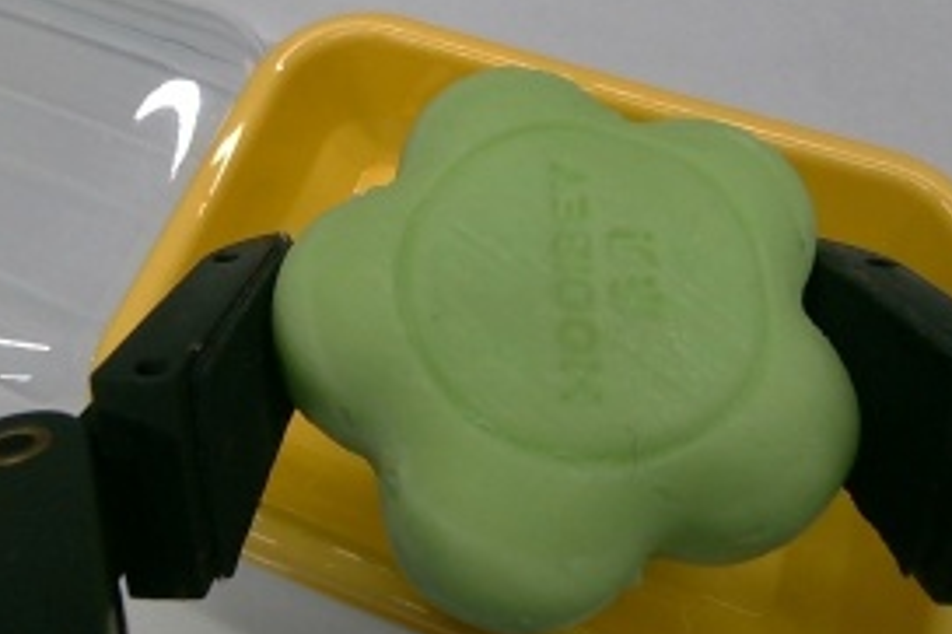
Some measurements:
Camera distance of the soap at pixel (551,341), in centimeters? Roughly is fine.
It's about 7 centimeters away.

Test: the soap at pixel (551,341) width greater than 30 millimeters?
yes

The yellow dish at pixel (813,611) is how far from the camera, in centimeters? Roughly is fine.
It's about 12 centimeters away.

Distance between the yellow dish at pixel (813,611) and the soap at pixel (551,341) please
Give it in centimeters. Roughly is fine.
It's about 8 centimeters.

